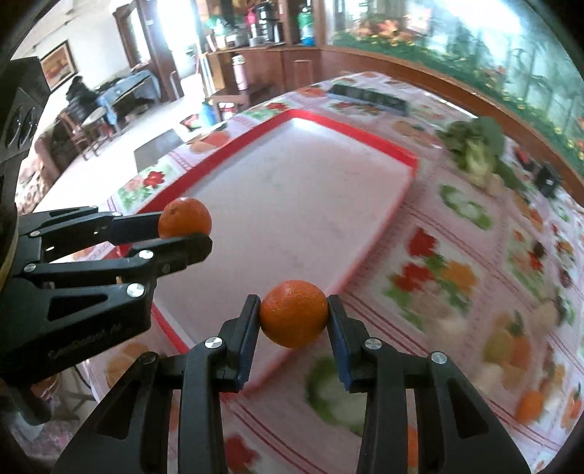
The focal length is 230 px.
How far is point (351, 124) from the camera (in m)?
0.32
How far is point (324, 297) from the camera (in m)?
0.11
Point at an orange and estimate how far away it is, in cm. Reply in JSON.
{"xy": [295, 310], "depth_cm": 10.1}
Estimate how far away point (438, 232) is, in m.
0.20
